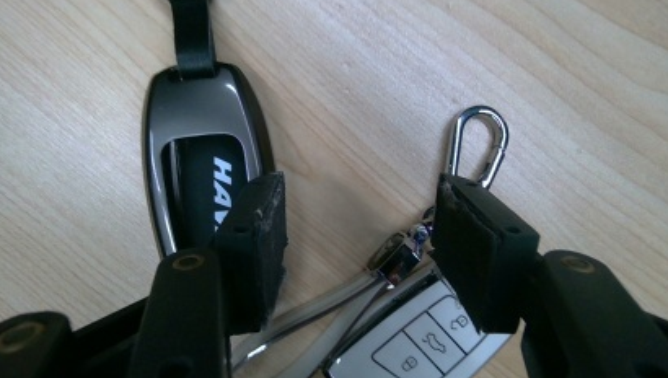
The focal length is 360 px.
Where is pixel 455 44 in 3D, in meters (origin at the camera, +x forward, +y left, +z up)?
(0.130, -0.044, 0.053)

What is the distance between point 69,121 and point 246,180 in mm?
67

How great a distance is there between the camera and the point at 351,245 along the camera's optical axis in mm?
131

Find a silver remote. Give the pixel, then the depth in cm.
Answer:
(419, 351), 11.4 cm

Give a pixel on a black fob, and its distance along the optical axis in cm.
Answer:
(201, 168), 11.4 cm

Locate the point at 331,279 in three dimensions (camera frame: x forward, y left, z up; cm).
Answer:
(13.0, 0.1, -3.3)

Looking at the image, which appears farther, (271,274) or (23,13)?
(23,13)

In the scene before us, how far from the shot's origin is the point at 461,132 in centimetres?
13.0

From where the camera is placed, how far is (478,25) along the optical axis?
0.426 feet

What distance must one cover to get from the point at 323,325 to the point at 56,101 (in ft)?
0.400

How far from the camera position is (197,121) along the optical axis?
10.9 centimetres

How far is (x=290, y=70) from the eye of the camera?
0.412ft

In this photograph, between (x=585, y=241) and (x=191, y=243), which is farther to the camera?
(x=585, y=241)

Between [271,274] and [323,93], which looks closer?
[271,274]

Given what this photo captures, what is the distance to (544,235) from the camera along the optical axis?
13.6 centimetres

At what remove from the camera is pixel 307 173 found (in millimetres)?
128

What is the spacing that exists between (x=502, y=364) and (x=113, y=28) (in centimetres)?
18.9

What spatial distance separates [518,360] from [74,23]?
204 millimetres

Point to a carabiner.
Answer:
(476, 144)

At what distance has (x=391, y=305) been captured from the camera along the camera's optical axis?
0.115 m
